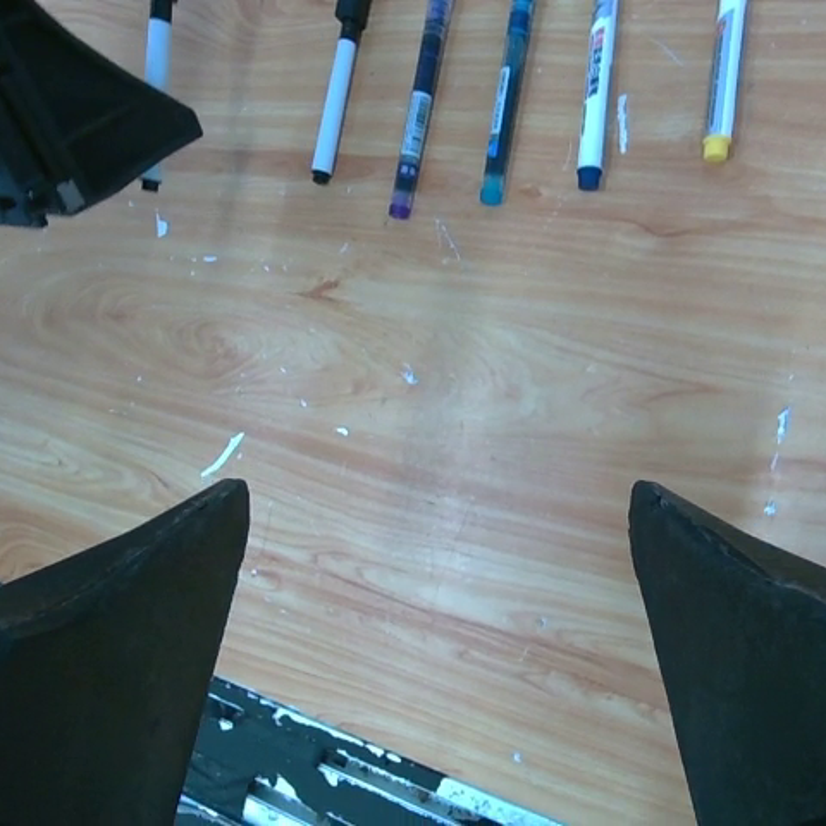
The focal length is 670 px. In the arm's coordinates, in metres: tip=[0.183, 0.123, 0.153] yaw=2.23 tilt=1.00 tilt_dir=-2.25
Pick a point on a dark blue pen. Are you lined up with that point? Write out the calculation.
Dark blue pen: pixel (518, 35)
Going straight down, the gripper lands at: (545, 484)
Offset right in the picture ≈ -0.007 m
Offset up in the picture ≈ 0.197 m
Picture right, in the arm's axes = (cos(yaw), sin(yaw)) = (cos(2.23), sin(2.23)) = (-0.612, 0.790)
Picture up, in the arm's axes = (-sin(yaw), cos(yaw)) = (-0.790, -0.612)
Move = offset right × picture right + offset up × picture up = -0.007 × (-0.612, 0.790) + 0.197 × (-0.790, -0.612) = (-0.151, -0.126) m
Goal = tip + move = (0.183, 0.123) + (-0.151, -0.126) = (0.032, -0.003) m
Distance to move = √((-0.151)² + (-0.126)²) = 0.197 m
Lined up (within 0.02 m)? 0.197 ≥ 0.02, so no
